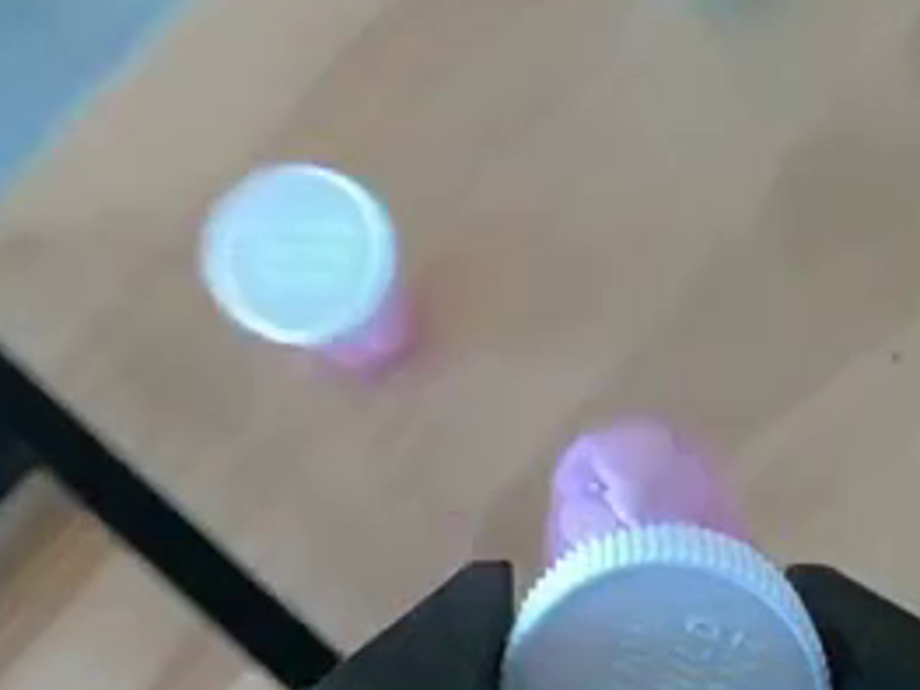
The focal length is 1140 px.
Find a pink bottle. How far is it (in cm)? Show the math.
Pixel: (302, 257)
Opposite edges: (204, 223), (400, 288)
Span in pixels = sqrt((400 - 204)^2 + (288 - 223)^2) = 206 px
Real span: about 3.0 cm
Distance from the camera = focal length * real span / span in pixels = 1140 * 3.0 / 206 = 16.6 cm
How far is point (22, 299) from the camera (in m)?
0.226
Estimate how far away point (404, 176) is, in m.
0.231
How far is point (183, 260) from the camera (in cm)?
22.8
